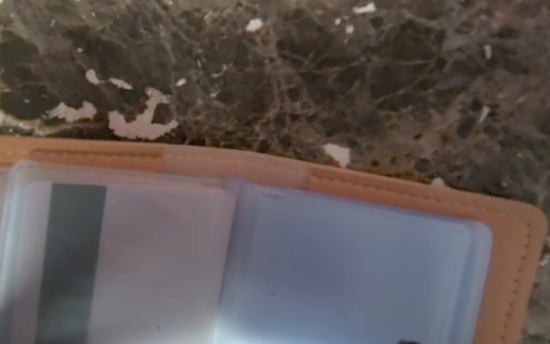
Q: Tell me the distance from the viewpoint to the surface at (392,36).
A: Approx. 11.5 cm
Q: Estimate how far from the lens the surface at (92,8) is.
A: Approx. 10.9 cm
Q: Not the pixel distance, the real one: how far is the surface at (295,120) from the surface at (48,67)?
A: Approx. 7.6 cm
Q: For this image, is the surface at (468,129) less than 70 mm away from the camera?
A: Nope
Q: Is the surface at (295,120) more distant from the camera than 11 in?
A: Nope
